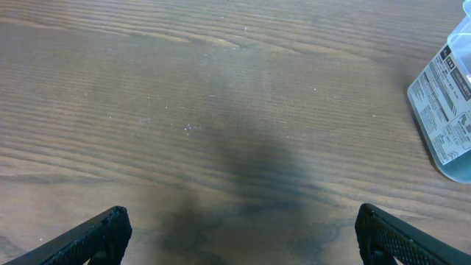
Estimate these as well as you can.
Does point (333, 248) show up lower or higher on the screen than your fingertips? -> lower
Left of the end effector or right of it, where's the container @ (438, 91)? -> right
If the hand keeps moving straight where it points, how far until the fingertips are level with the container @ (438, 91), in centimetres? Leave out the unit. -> 13.3
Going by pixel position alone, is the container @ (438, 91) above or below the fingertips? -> above
